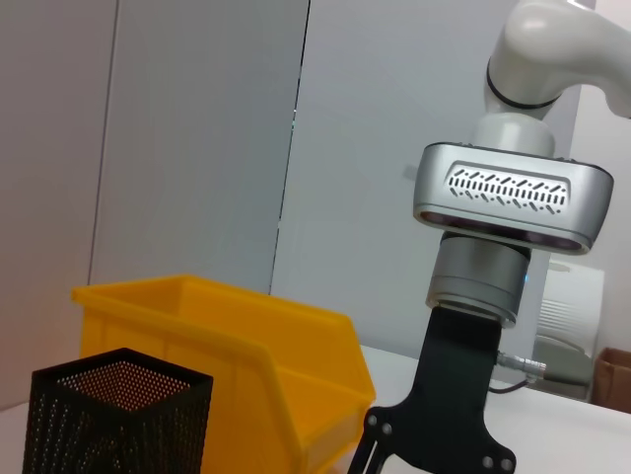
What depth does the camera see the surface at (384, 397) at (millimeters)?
about 684 millimeters
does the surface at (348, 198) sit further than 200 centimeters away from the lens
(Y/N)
N
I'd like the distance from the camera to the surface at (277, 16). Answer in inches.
about 33.0 inches
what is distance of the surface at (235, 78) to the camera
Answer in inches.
about 30.2 inches
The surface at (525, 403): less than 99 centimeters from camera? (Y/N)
Y
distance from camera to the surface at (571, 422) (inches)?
about 27.0 inches
